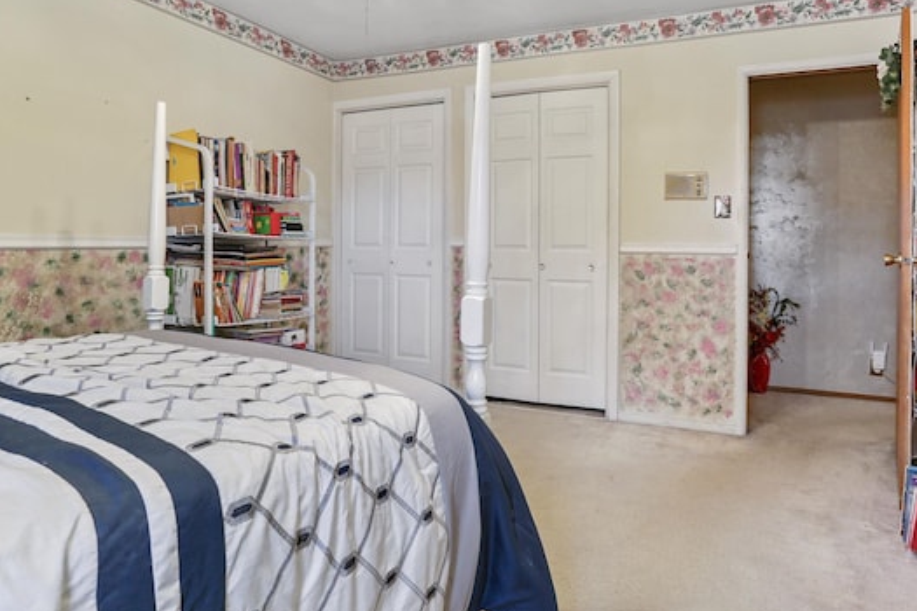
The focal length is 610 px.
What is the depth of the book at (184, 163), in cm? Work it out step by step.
Edge pixels: (182, 129), (185, 191)
Actual span ~ 28.8 cm
Span in the image = sqrt((185 - 182)**2 + (191 - 129)**2) = 62 px
Depth = focal length * actual span / span in the image = 610 * 28.8 / 62 = 283.4 cm
